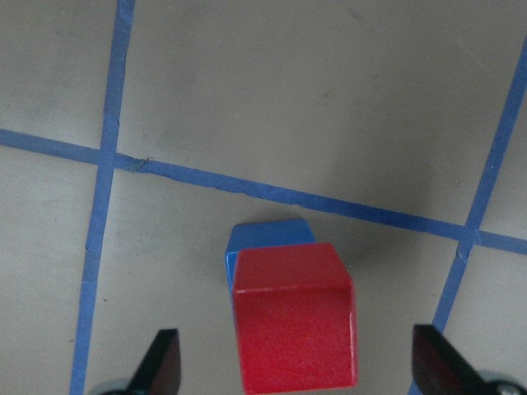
In the gripper's forward direction, the gap from the tips to the blue block at pixel <290, 232> measures 65 mm.
The separation between the fingertips and the red block at pixel <293, 292> measures 22 mm.
To bring the jaws onto the blue block at pixel <290, 232> vertically in the wrist view, the gripper should travel 30 mm up.
